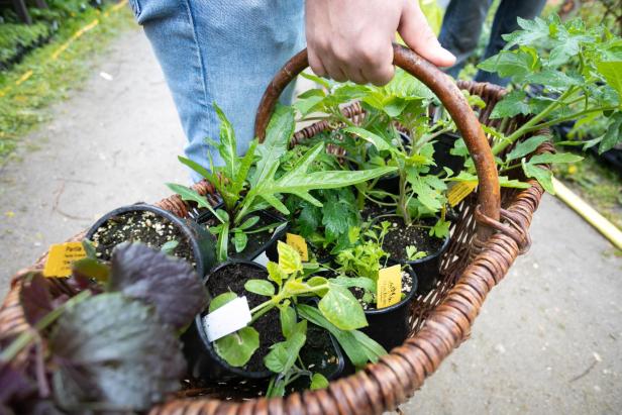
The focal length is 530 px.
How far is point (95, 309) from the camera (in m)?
0.33
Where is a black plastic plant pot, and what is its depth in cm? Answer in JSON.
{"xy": [181, 225], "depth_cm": 48.6}
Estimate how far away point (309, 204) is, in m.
0.58
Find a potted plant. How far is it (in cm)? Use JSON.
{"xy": [261, 180], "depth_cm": 54.1}
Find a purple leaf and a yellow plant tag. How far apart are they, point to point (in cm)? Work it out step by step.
Purple leaf: at (159, 282), depth ≈ 37.0 cm
Yellow plant tag: at (63, 258), depth ≈ 43.2 cm
Difference in the image plane ≈ 9.7 cm
Depth difference = 43.2 - 37.0 = 6.2 cm
Total distance = √(difference in the image plane² + depth difference²) = √(9.7² + 6.2²) = 11.5 cm
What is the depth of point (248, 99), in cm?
70.2
